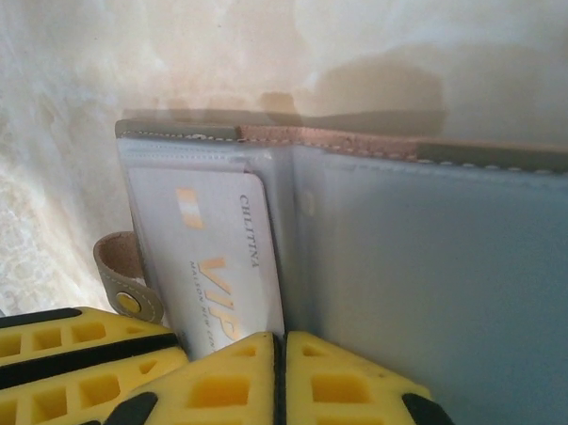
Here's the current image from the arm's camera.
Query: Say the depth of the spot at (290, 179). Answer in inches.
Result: 3.0 inches
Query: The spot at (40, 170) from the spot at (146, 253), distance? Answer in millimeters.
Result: 114 millimeters
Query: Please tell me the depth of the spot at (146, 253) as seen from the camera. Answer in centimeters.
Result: 12.1 centimeters
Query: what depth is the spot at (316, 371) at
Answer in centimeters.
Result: 7.1 centimeters
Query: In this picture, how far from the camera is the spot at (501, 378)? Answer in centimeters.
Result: 6.2 centimeters
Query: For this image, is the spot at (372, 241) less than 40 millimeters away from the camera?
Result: no
